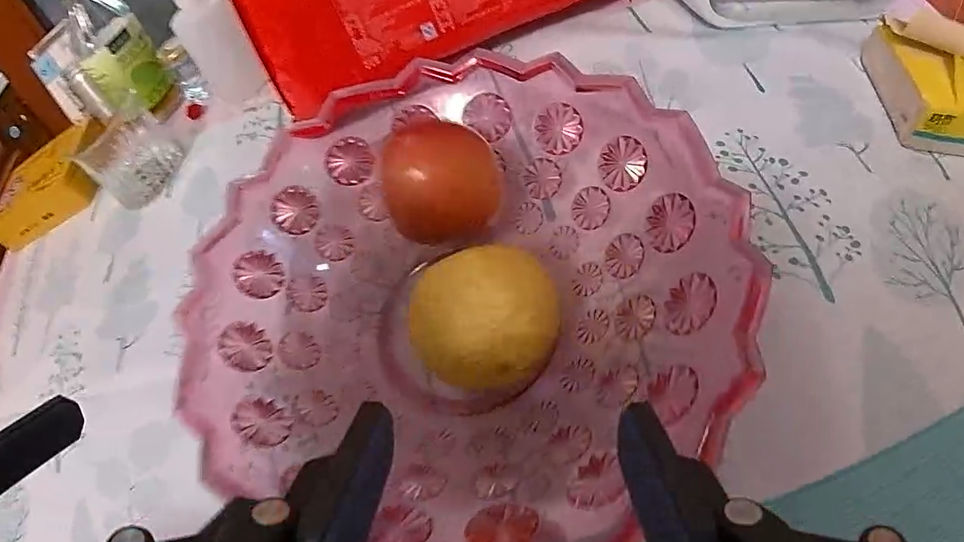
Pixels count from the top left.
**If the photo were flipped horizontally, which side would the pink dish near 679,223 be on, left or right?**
left

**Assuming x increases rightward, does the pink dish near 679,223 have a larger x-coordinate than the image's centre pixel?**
yes

